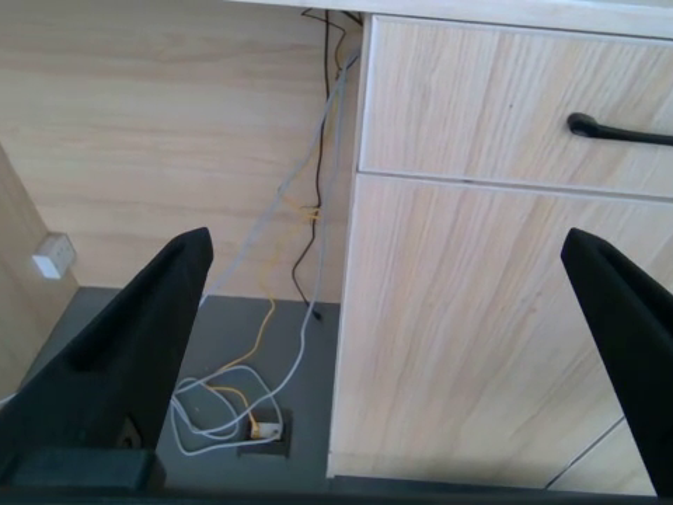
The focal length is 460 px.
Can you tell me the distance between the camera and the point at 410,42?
1.028 ft

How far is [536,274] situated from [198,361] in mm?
911

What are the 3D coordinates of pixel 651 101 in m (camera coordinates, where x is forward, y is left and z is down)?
(0.326, -0.220, -0.105)

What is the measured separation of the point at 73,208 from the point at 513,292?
3.344 feet

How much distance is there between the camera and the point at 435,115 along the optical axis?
1.143ft

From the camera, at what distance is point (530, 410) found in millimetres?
651

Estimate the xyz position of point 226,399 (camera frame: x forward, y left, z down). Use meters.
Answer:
(1.098, 0.250, 0.340)

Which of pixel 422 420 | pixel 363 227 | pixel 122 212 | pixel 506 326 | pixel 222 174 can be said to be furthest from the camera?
pixel 122 212

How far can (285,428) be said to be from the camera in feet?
3.466

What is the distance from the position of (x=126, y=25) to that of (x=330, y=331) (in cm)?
77.8

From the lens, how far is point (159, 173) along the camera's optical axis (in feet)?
3.369

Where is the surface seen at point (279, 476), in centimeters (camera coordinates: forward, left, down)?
(99.8, 11.7, 47.3)

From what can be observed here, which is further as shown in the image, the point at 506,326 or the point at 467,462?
the point at 467,462

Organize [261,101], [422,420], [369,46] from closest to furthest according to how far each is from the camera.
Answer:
[369,46]
[422,420]
[261,101]

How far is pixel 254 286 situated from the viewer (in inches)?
49.40

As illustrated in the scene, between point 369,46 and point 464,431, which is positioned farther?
point 464,431

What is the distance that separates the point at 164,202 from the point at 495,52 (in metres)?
0.911

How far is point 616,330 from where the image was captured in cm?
11.3

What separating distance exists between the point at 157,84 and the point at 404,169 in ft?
2.215

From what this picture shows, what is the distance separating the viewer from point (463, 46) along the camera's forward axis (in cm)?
31.2

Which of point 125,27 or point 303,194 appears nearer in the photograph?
point 125,27

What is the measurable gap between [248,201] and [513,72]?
797 millimetres

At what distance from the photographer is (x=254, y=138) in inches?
37.17
